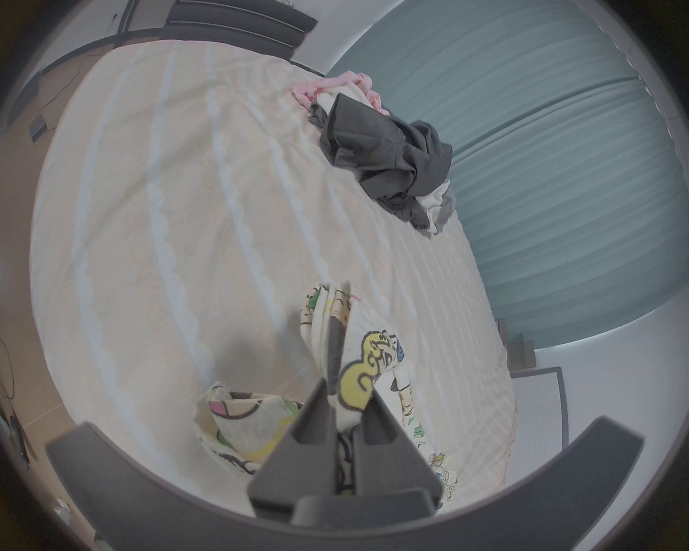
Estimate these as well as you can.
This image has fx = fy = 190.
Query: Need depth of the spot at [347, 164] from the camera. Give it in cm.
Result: 31.8 centimeters.
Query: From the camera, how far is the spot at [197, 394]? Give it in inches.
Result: 4.2 inches.
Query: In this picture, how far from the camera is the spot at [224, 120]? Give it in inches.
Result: 7.1 inches.
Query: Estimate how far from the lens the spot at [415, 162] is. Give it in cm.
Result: 27.9 centimeters.
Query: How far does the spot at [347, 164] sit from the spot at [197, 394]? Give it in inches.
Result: 15.3 inches.
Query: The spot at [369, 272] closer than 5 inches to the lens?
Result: No.
